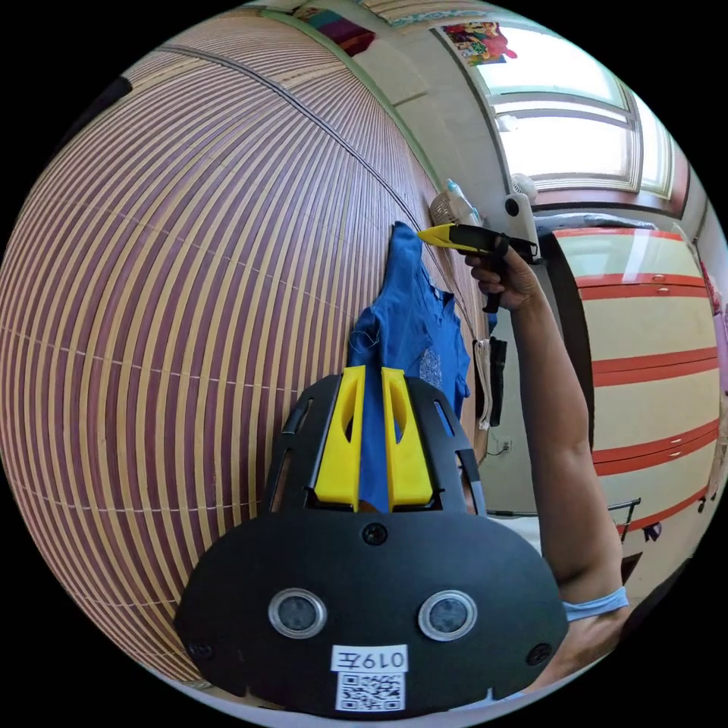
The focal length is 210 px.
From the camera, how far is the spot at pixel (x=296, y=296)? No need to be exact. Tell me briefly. In this image, the depth of the spot at pixel (x=296, y=296) is roughly 24 centimeters.
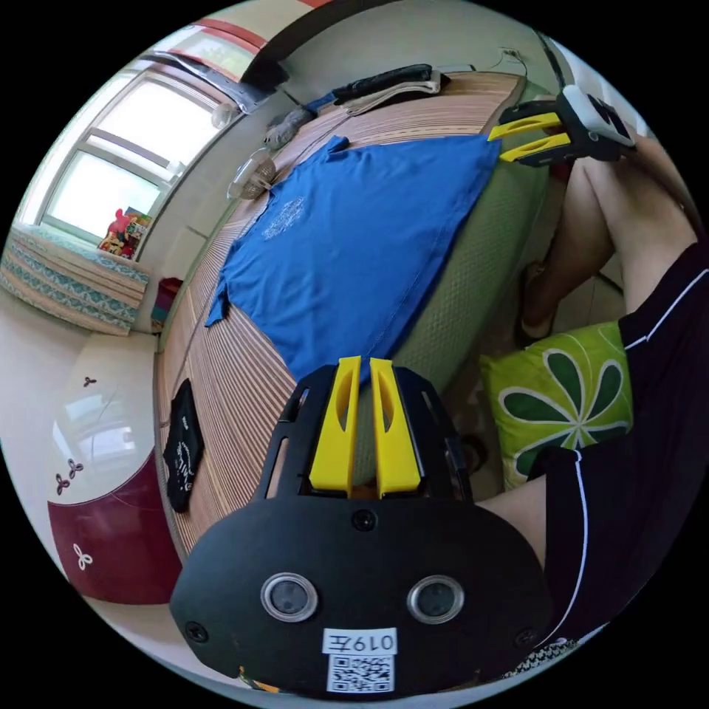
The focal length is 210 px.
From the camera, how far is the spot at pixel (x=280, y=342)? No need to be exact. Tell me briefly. In this image, the depth of the spot at pixel (x=280, y=342) is roughly 42 centimeters.
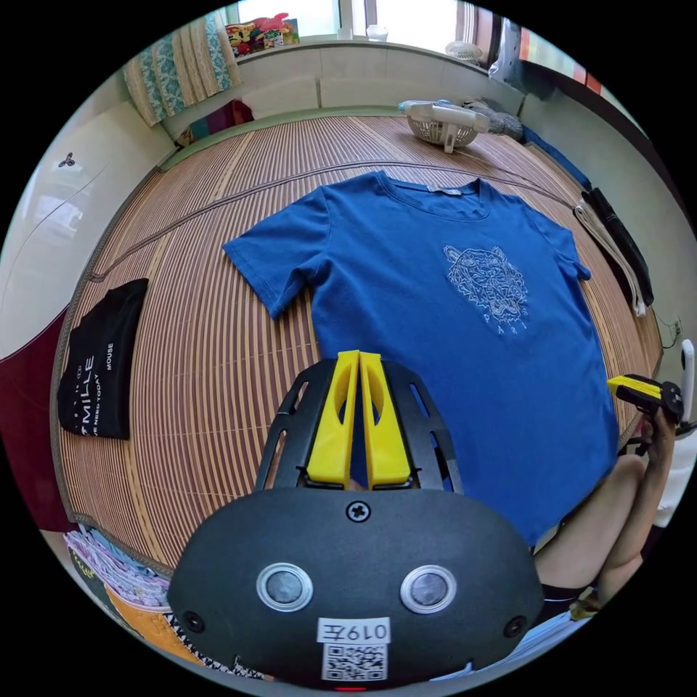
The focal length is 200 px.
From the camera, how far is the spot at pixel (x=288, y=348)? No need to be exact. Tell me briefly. In this image, the depth of the spot at pixel (x=288, y=348) is roughly 34 centimeters.
